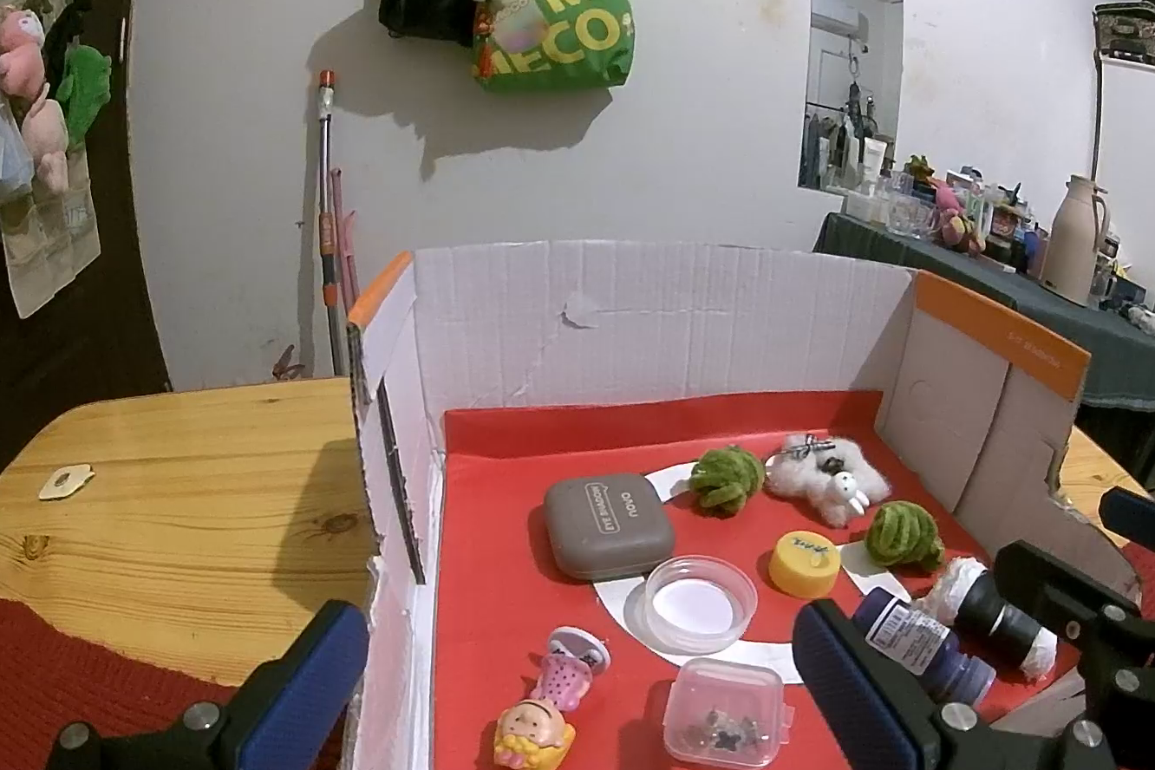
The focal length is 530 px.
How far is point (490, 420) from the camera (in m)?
0.26
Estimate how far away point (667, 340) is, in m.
0.26
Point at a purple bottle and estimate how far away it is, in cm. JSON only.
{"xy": [921, 646], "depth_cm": 14.0}
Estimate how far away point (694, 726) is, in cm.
13.7
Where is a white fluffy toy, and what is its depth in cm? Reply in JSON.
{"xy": [830, 479], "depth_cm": 23.7}
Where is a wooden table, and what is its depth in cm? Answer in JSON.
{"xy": [171, 494], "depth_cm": 24.5}
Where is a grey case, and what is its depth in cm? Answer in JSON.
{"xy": [609, 529], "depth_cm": 20.3}
